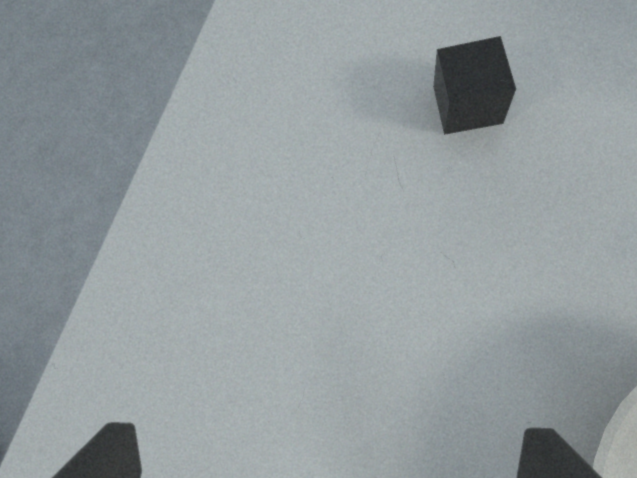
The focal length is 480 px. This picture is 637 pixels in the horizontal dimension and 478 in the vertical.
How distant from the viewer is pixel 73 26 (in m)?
1.505

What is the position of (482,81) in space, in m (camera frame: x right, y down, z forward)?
(0.067, -0.065, 0.196)

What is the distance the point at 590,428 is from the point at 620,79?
0.494 feet

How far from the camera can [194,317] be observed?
8.42 inches

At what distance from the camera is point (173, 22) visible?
4.722 feet

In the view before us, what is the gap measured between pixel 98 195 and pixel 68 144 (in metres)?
0.206

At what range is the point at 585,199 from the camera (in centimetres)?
20.0

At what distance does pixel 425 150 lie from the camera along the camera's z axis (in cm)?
22.0

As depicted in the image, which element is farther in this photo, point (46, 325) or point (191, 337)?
point (46, 325)

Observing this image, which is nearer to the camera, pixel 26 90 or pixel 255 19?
pixel 255 19

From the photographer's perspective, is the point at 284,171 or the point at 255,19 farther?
the point at 255,19

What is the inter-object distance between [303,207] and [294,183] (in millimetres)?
13

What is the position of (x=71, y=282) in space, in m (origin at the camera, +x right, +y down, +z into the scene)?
(-0.635, 0.112, 1.226)

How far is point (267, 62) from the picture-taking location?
250mm

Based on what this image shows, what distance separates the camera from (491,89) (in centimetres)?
19.4

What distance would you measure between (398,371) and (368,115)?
11.9 centimetres

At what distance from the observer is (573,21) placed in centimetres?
22.7
